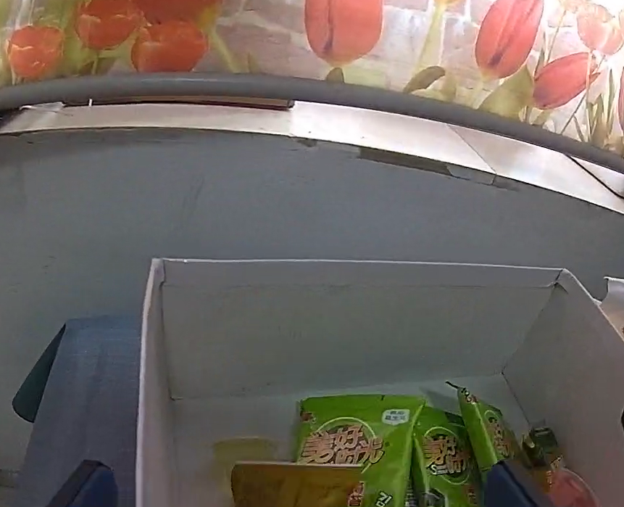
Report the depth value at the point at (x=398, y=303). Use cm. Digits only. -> 26.8
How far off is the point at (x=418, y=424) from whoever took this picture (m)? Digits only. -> 0.252
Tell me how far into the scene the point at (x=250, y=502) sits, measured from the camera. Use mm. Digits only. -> 197
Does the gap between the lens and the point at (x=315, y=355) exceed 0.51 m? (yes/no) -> no
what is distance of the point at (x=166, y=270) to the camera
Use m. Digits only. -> 0.225
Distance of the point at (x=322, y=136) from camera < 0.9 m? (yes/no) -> yes
